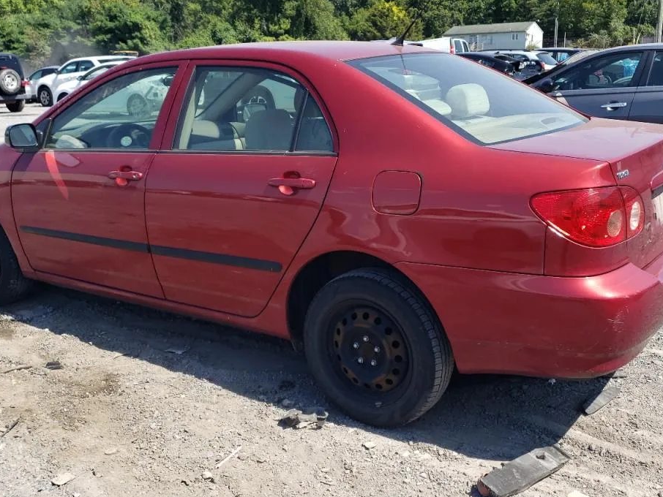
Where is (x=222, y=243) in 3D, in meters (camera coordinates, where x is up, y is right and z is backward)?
(0.03, -0.54, -3.64)

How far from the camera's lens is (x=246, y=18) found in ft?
207

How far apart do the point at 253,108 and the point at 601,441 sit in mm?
2259

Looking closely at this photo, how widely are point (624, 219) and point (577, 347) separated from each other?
0.53 m

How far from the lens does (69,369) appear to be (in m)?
4.15

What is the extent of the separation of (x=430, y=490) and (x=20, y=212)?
3167mm

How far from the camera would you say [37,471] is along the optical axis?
3155 millimetres

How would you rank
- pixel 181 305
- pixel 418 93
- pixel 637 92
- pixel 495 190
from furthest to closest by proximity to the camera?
pixel 637 92, pixel 181 305, pixel 418 93, pixel 495 190

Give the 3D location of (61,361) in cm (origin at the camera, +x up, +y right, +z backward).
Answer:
(-65, -156, -426)

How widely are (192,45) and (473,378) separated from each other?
4699 cm

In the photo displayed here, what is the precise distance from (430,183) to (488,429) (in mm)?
1187

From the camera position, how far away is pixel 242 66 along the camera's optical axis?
12.4 feet

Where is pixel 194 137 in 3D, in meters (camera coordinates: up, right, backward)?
(0.59, -0.73, -3.86)

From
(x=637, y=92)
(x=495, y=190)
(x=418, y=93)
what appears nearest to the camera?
(x=495, y=190)

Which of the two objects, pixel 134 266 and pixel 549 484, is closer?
pixel 549 484

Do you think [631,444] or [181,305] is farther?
[181,305]

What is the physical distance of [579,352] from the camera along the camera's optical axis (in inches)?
111

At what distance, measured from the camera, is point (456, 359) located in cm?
310

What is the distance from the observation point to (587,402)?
3.55 metres

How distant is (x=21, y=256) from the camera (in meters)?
4.79

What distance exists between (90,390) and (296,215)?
1.52 meters

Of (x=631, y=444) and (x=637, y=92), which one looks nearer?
(x=631, y=444)

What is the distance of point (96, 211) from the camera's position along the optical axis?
417 centimetres
